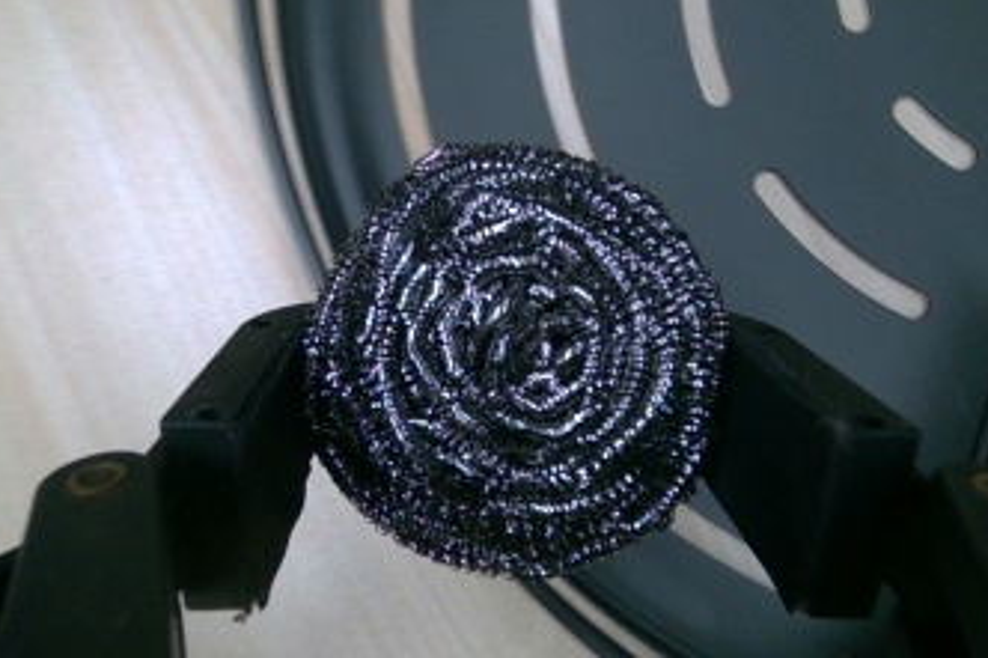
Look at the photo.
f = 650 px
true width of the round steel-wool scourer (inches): 2
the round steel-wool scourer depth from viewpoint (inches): 3
